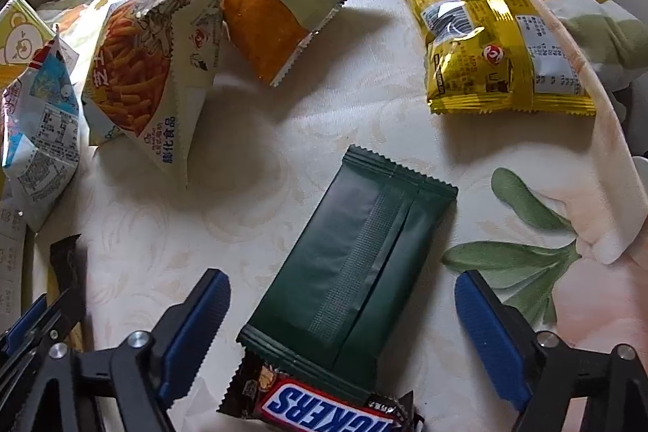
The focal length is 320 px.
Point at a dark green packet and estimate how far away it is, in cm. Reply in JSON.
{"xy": [324, 322], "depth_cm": 9.7}
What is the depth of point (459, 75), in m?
0.120
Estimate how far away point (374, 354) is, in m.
0.093
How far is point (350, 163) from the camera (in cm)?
12.2
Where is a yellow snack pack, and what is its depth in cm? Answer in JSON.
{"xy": [494, 57], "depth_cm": 11.5}
